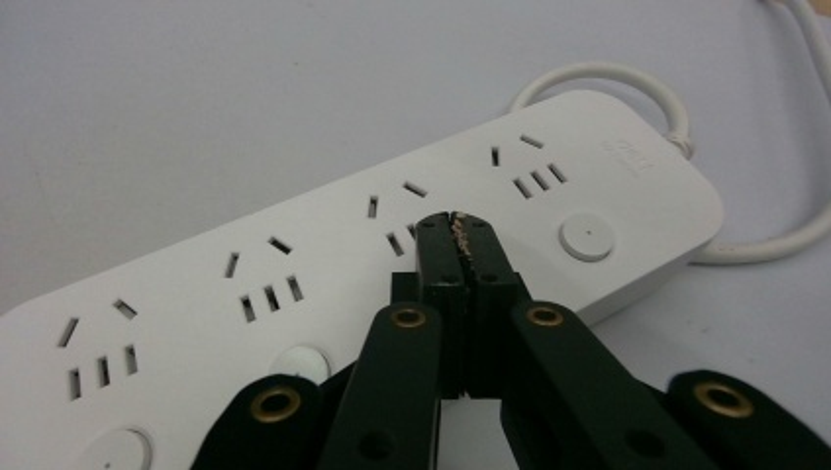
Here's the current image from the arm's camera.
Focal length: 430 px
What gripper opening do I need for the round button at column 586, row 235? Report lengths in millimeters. Approximately 14 millimeters
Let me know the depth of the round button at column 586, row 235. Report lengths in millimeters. Approximately 116 millimeters
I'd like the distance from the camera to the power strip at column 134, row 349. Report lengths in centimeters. Approximately 10 centimeters
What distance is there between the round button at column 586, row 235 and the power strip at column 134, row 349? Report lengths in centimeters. Approximately 12 centimeters
